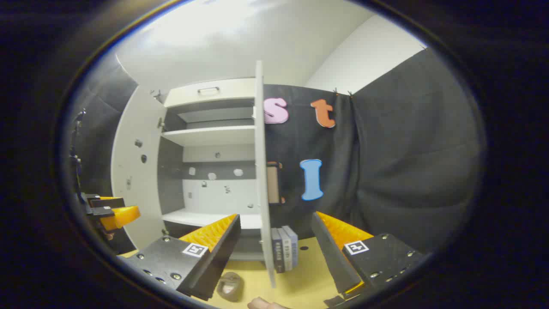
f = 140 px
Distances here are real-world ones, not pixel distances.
Let me check the distance from pixel (273, 152) to pixel (230, 93). Use a full sentence.
The 3D distance between pixel (273, 152) and pixel (230, 93) comes to 477mm.

In the actual world, pixel (247, 89) is how far from pixel (195, 101)? Use a full sentence.
Between pixel (247, 89) and pixel (195, 101), the distance is 256mm.

From where this photo was taken, how far away is pixel (195, 101)? Use a full sentence.
The scene depth at pixel (195, 101) is 523mm.

Looking at this photo, is pixel (379, 112) or pixel (353, 193) farther from where the picture was taken? Use a full sentence.
Ranking pixel (379, 112) and pixel (353, 193) by depth, the farther comes out as pixel (353, 193).

